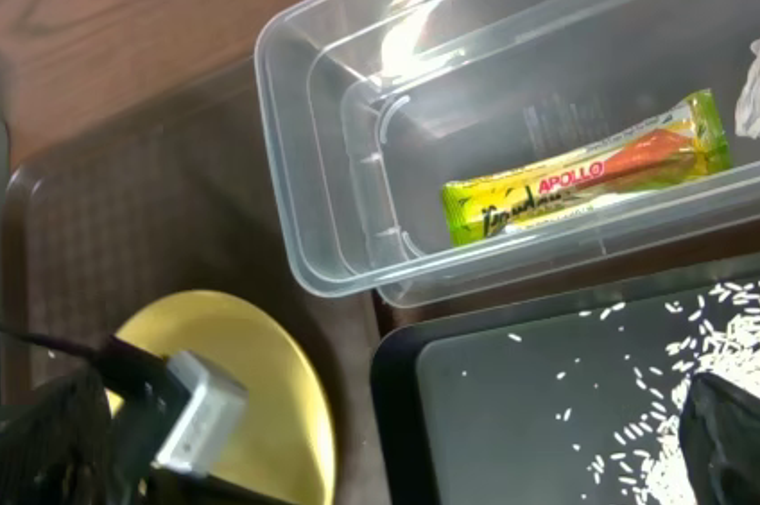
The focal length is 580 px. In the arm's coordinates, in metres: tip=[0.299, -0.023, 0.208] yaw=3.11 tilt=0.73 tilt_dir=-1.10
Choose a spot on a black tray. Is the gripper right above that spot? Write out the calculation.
Black tray: pixel (493, 477)
Going straight down, the gripper lands at: (557, 357)
Gap right in the picture ≈ -0.034 m
Gap up in the picture ≈ -0.060 m
Picture right, in the arm's axes = (cos(yaw), sin(yaw)) = (cos(3.11), sin(3.11)) = (-1.000, 0.032)
Picture up, in the arm's axes = (-sin(yaw), cos(yaw)) = (-0.032, -1.000)
Move = gap right × picture right + gap up × picture up = -0.034 × (-1.000, 0.032) + (-0.060) × (-0.032, -1.000) = (0.036, 0.059) m
Target = tip + move = (0.299, -0.023) + (0.036, 0.059) = (0.335, 0.036) m
Length of the move = √(0.036² + 0.059²) = 0.069 m
Lined up (within 0.02 m)? 0.069 ≥ 0.02, so no
